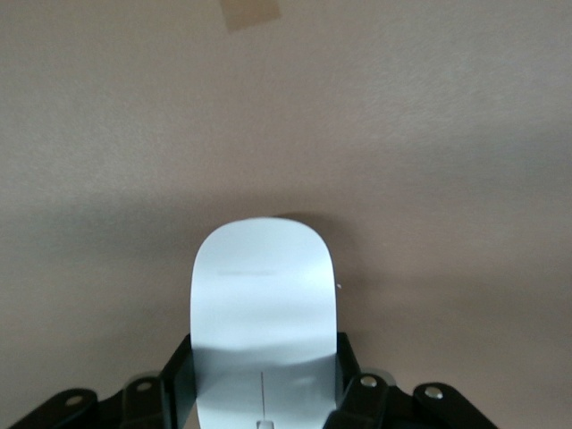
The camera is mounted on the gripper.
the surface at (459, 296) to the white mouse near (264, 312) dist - 9 centimetres
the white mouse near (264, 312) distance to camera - 13 centimetres
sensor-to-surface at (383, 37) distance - 14 centimetres
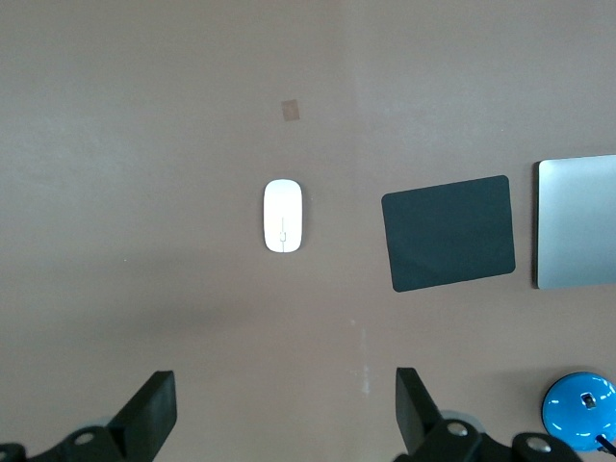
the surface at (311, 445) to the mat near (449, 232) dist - 44 centimetres
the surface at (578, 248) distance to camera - 61 centimetres
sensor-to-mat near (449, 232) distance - 60 centimetres
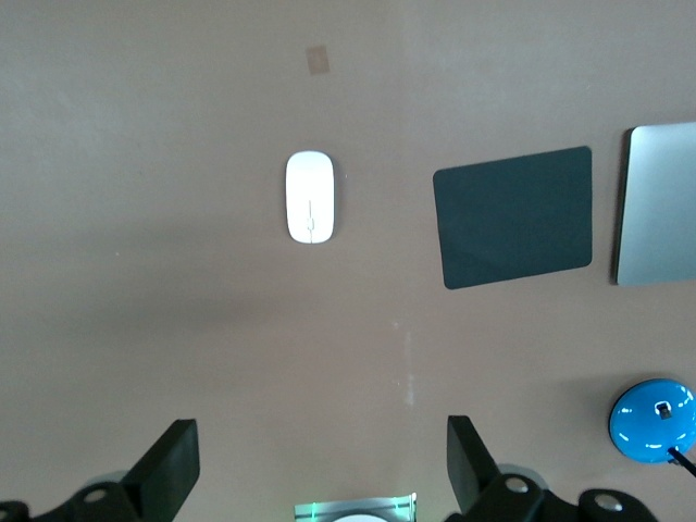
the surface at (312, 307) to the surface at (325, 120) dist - 24 centimetres
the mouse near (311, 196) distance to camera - 51 centimetres
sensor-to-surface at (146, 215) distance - 53 centimetres
